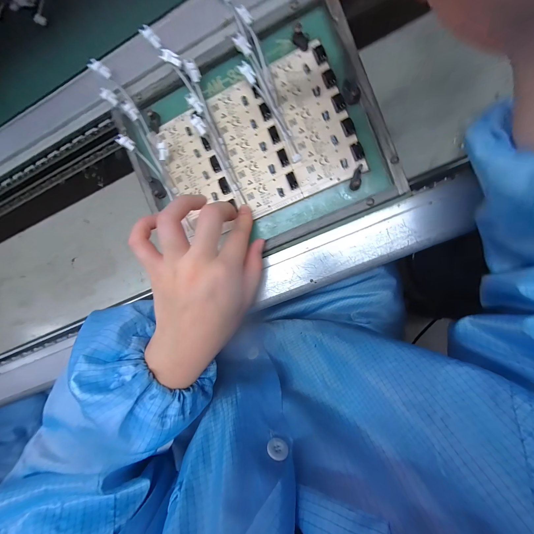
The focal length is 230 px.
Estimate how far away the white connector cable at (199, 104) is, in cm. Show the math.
Opposite edges: (147, 25), (247, 203)
Real size ≈ 19.9 cm
Apparent size = √((247 - 147)² + (203 - 25)²) = 204 px
Distance from the camera = focal length × real size / apparent size = 230 × 19.9 / 204 = 22.4 cm
